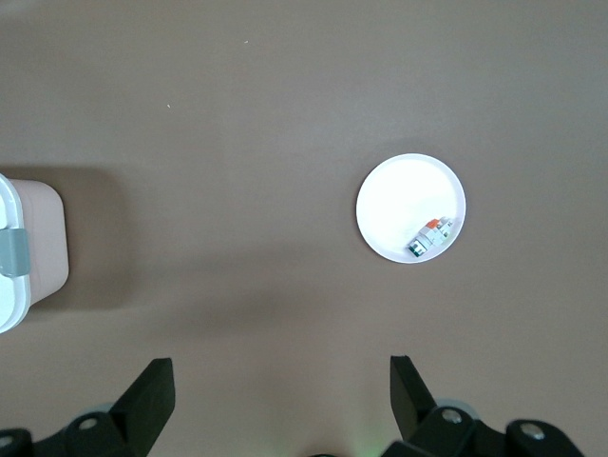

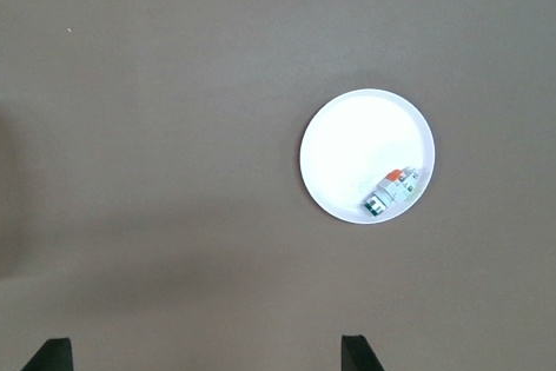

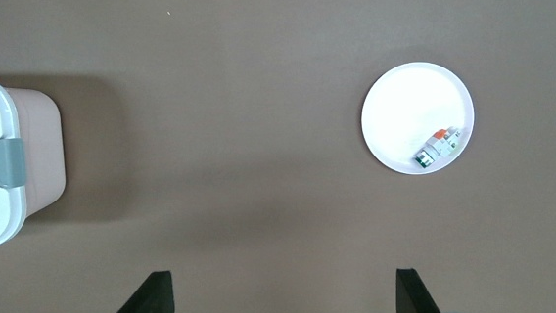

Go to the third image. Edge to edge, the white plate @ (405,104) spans 7 in.
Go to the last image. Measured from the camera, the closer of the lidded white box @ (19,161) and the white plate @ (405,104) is the lidded white box.
